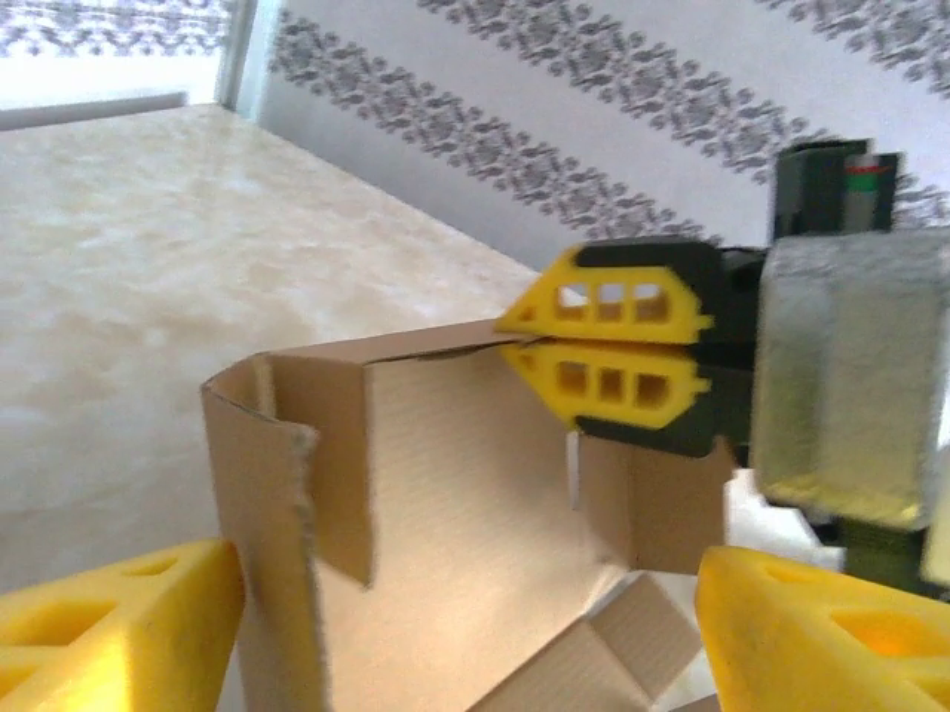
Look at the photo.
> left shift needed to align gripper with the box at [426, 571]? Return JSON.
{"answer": true}
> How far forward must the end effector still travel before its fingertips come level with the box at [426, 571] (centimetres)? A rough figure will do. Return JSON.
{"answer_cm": 9}
